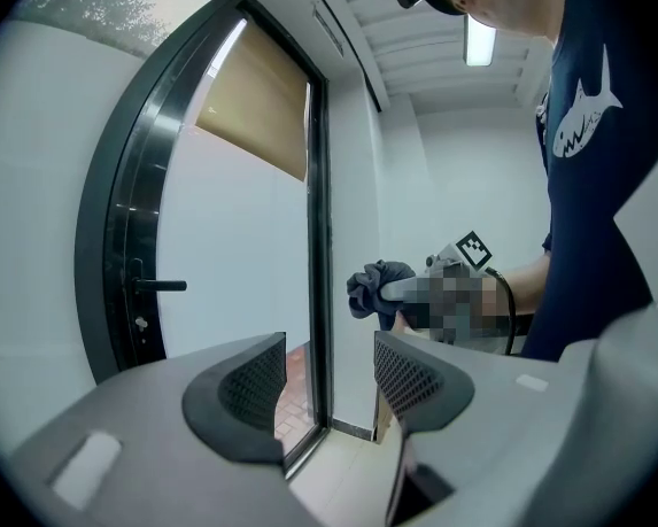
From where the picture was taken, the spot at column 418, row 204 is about one thousand one hundred seventy-five millimetres away.
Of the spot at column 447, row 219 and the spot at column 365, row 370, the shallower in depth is the spot at column 365, row 370.
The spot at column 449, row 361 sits fifty-one millimetres from the camera.
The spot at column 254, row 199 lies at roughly five hundred ninety-nine millimetres from the camera.
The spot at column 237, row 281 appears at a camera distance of five hundred forty-seven millimetres.
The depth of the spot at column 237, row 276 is five hundred forty-seven millimetres.
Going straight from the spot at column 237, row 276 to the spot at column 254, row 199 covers two hundred ninety-four millimetres.
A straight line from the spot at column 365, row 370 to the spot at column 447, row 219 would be one thousand two hundred thirty-one millimetres long.
